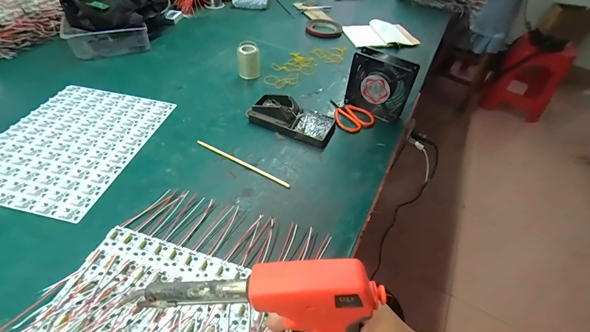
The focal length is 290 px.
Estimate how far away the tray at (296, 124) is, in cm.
56.2
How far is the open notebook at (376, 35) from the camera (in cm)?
87.1
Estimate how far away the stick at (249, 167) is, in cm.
49.1
